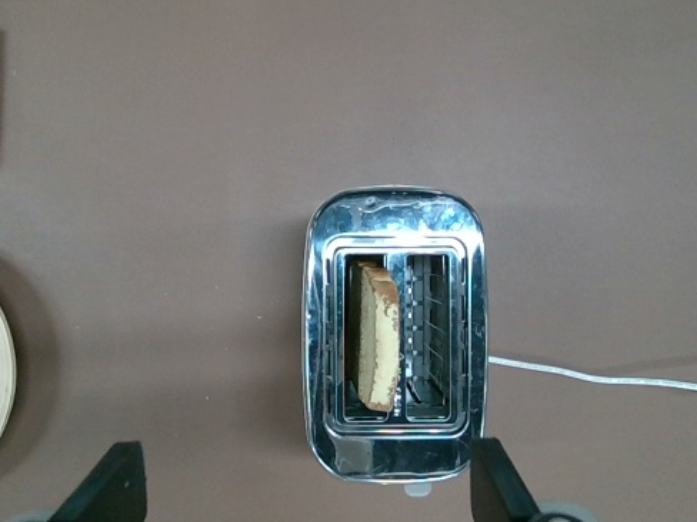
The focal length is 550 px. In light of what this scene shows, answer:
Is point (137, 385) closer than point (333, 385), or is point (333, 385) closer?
point (333, 385)

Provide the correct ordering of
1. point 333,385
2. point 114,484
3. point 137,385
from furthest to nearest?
point 137,385
point 333,385
point 114,484

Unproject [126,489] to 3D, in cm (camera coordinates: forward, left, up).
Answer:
(13.8, 5.6, -5.7)

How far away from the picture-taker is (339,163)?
2.103ft

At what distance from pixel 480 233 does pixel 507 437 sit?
0.986 ft

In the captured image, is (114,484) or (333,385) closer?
(114,484)

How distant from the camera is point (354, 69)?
64.0cm

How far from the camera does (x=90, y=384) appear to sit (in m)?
0.637

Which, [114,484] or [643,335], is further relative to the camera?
[643,335]

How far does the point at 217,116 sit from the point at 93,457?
42.1cm

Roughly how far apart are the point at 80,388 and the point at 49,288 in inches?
4.78

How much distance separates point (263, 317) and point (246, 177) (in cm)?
16.3

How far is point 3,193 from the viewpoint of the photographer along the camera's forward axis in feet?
2.076

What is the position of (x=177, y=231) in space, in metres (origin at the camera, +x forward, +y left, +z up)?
(0.638, 0.198, 0.034)

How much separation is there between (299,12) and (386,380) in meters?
0.451

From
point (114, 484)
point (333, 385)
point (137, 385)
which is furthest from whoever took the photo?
point (137, 385)

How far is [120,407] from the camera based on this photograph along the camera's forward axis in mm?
638

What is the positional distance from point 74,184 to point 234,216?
190mm

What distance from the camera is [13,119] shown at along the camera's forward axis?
2.073ft

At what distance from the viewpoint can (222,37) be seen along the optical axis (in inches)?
25.07

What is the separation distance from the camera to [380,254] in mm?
495

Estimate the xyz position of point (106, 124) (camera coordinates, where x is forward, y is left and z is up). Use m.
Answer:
(0.635, 0.282, 0.159)

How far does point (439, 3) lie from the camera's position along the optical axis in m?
0.642
